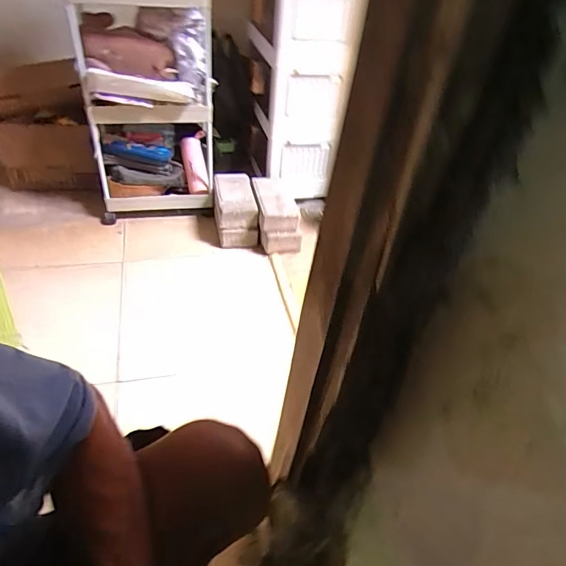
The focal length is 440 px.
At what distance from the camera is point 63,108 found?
1.349 meters

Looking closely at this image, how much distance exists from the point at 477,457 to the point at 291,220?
0.977 m

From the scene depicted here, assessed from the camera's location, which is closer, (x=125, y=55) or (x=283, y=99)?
(x=125, y=55)

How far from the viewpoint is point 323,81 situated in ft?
3.902

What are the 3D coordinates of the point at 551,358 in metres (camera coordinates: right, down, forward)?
(0.124, 0.035, 0.204)

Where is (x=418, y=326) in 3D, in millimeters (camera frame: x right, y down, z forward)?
(93, 30, 305)

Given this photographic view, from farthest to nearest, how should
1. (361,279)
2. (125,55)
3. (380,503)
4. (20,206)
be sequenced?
(20,206) → (125,55) → (380,503) → (361,279)

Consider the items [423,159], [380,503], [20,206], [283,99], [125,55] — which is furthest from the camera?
[20,206]

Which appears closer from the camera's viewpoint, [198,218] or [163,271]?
[163,271]

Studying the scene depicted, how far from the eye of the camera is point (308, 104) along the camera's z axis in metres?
1.223

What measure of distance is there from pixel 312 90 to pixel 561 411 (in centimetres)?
116.0

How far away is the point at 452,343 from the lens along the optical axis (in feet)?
0.908

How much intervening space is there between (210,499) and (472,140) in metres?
0.364

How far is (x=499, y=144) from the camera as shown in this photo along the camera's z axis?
20.8 cm

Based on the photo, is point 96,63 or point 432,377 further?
point 96,63

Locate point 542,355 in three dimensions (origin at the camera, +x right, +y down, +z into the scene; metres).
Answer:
(0.123, 0.034, 0.210)

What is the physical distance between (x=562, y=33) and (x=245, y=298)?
1112 mm

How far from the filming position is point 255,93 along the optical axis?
4.511ft

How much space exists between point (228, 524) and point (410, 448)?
190 millimetres

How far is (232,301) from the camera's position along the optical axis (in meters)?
1.268

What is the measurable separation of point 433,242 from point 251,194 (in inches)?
42.45

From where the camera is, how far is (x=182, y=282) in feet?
4.028

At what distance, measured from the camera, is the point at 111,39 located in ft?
3.697
